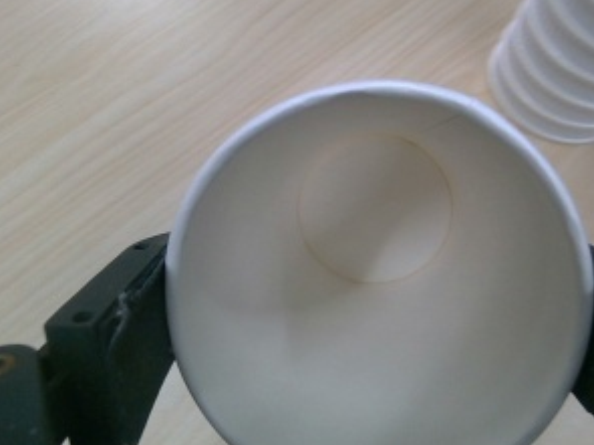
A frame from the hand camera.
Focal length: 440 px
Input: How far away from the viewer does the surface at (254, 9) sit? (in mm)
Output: That's 259 millimeters.
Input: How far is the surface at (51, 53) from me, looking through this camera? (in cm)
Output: Close to 24.8 centimeters.
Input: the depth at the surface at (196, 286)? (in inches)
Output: 3.5 inches or so.
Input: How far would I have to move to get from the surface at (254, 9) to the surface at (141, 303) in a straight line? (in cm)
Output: It's about 23.1 centimeters.
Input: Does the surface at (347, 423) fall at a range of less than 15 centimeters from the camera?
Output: Yes
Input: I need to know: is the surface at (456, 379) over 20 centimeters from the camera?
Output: No
